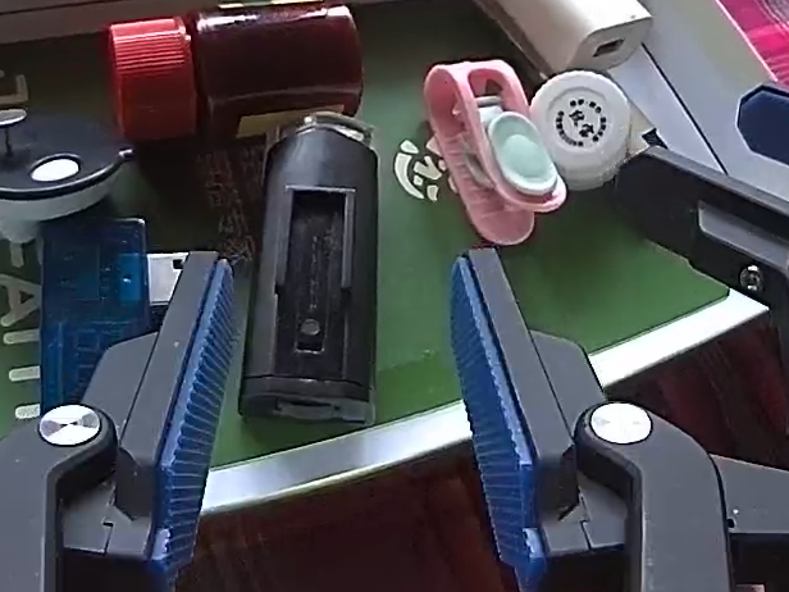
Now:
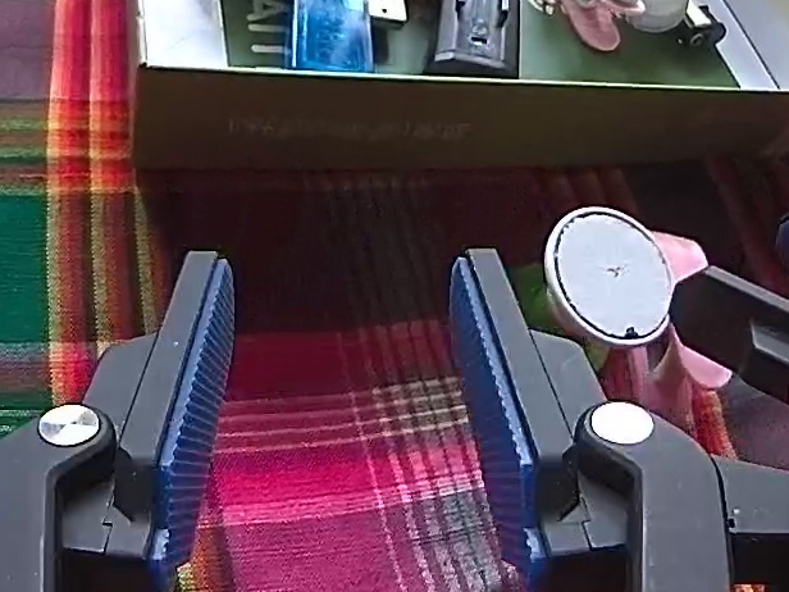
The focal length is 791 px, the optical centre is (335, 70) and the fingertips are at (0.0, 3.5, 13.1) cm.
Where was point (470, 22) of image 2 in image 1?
[297, 312]
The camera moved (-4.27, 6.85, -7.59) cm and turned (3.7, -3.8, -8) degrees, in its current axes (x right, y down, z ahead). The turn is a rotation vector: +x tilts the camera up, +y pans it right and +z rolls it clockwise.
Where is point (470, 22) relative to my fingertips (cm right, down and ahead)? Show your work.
Same point in image 1: (297, 312)
Lens distortion: small
Without the rotation = (297, 312) rotated by (-3.7, 3.8, 8) degrees = (312, 364)
Shift in y = 364 - 22 = 342 px
Pixels from centre = 364 - 70 = 294 px
Depth = (focal length * move down - pixels from centre * move ahead) / shift = (791 * 6.85 - 294 * (-7.59)) / 342 = (5418.35 - (-2231.46)) / 342 = 7649.81 / 342 = 22.4 cm
Right of the camera = (x - centre x) * depth / focal length = (470 - 335) * 22.4 / 791 = 3.8 cm
Down from the camera = (y - centre y) * depth / focal length = (22 - 70) * 22.4 / 791 = -1.4 cm
Offset = (right, down, depth) - fingertips = (3.8, -1.4, 22.4) - (0.0, 3.5, 13.1) = (3.8, -4.9, 9.3) cm
If I closed now, would that point be between the fingertips? no
